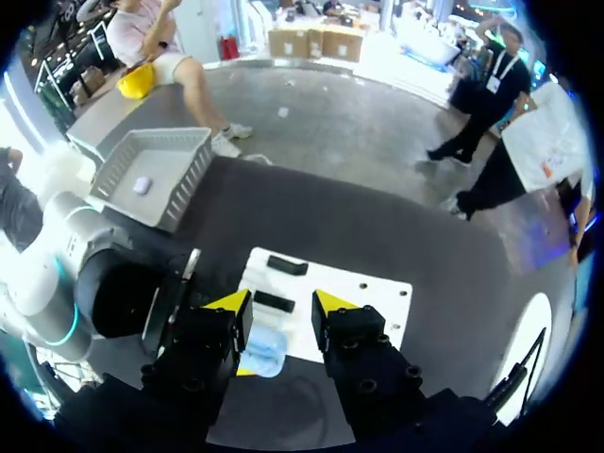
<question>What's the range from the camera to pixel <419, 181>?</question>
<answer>127 cm</answer>
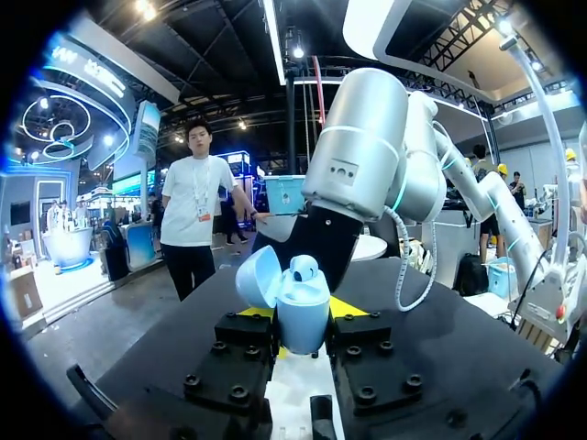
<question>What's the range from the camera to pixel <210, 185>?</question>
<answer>110 cm</answer>
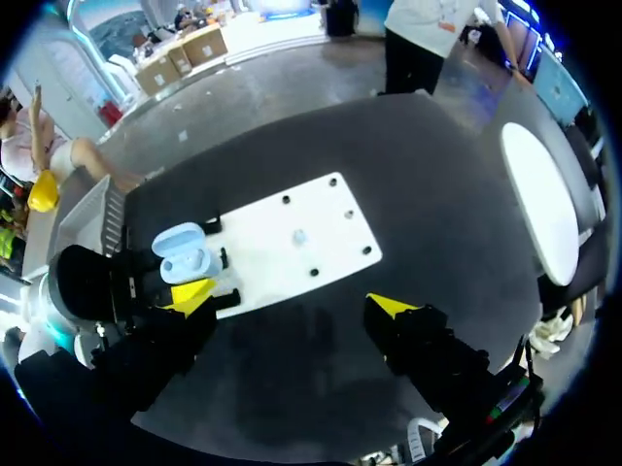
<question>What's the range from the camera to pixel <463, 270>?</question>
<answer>25 cm</answer>
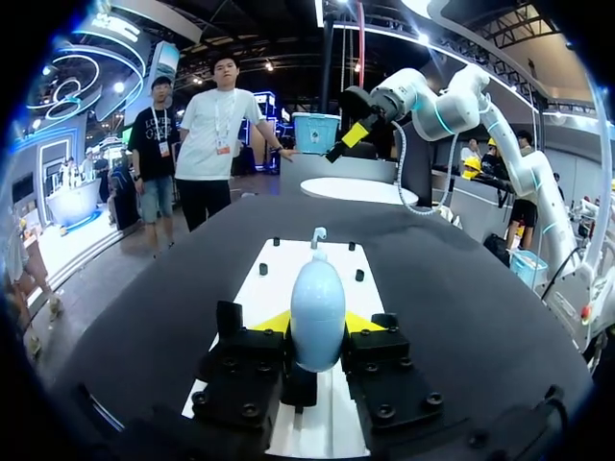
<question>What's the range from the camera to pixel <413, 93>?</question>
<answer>35 cm</answer>
